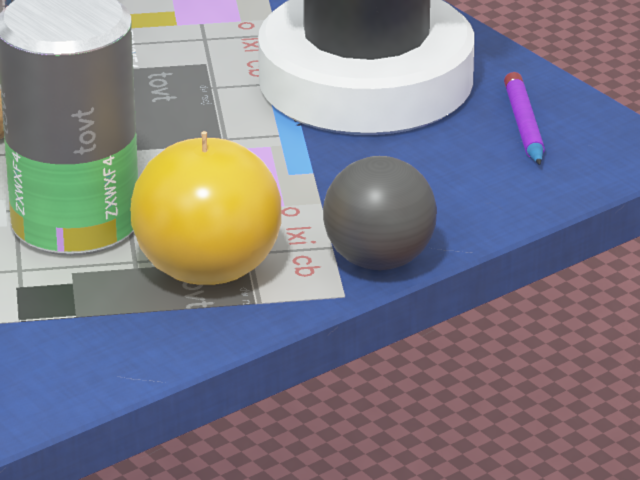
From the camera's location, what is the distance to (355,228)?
129.6cm

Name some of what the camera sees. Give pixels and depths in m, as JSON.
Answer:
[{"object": "ball", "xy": [379, 213], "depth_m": 1.292}, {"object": "can", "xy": [69, 123], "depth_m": 1.294}]

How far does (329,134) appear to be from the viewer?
4.736 feet

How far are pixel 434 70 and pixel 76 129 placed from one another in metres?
0.230

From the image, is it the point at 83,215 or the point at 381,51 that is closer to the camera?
the point at 83,215

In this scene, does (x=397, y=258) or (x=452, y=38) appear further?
(x=452, y=38)

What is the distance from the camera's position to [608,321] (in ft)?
7.777

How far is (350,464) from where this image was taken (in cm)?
219.4

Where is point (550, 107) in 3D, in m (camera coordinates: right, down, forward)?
(0.127, -0.073, 1.468)

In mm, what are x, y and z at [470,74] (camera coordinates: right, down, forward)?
(83, -91, 1466)

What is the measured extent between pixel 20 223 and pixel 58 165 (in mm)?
48

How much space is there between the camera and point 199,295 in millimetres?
1310

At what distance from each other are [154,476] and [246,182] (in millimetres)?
929

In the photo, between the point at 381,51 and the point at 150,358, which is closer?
the point at 150,358

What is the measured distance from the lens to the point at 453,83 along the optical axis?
1.446m

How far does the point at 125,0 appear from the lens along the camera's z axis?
1576 millimetres

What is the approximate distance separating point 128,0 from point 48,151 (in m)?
0.290

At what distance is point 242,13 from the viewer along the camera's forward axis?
1562mm
